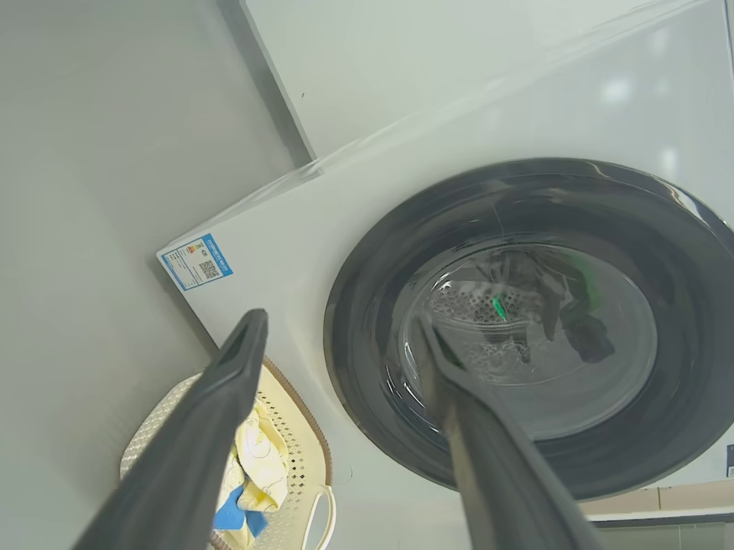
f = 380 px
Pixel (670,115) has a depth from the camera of 0.333 m.
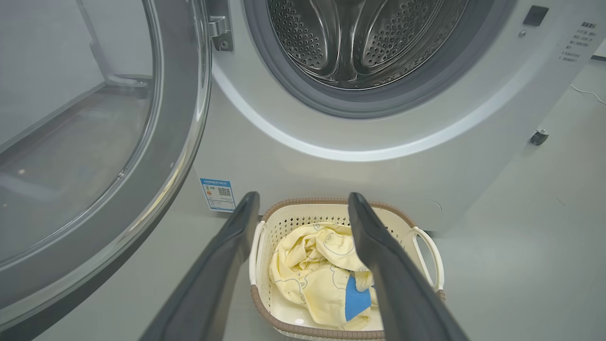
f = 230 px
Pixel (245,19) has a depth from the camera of 0.284 m.
